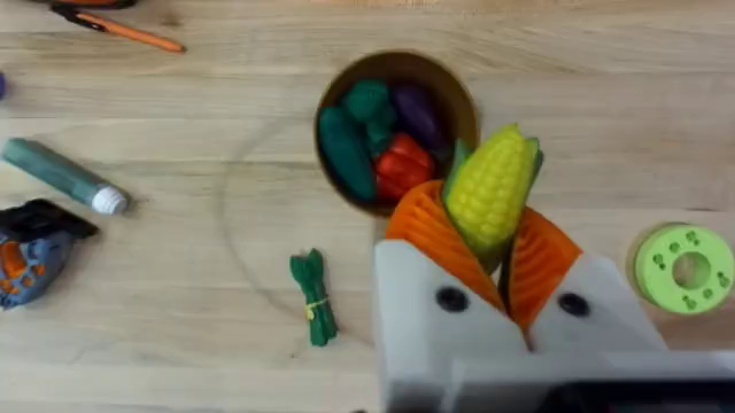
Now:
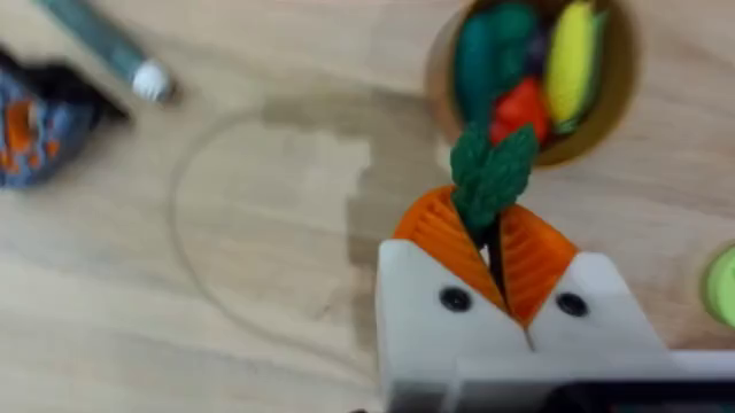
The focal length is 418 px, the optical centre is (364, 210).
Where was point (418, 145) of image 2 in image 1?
[333, 203]
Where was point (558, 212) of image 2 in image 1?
hidden
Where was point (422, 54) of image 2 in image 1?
hidden
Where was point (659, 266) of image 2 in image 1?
hidden
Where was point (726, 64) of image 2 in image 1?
[597, 70]
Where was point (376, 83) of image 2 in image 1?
[285, 156]
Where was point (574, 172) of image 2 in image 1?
hidden
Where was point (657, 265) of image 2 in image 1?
hidden
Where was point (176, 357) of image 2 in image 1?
out of view
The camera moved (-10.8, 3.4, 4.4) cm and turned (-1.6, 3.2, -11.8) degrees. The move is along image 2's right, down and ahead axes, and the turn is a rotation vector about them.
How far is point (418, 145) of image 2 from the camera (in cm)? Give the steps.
Same point in image 1: (333, 203)
Lens distortion: small
Without the rotation = (333, 203) rotated by (1.6, -3.2, 11.8) degrees = (313, 183)
Parallax in x = 313 − 418 = -105 px
Pixels from centre = 313 − 364 = -51 px
Depth = (focal length × move right − pixels from centre × move ahead) ÷ parallax = (418 × (-10.8) − (-51) × 4.4) ÷ (-105) = (-4514.4 − (-224.4)) ÷ (-105) = -4290 ÷ (-105) = 40.9 cm
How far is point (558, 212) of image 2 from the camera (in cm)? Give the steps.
Same point in image 1: hidden, so can't triangulate
Estimated depth ≈ 41.2 cm
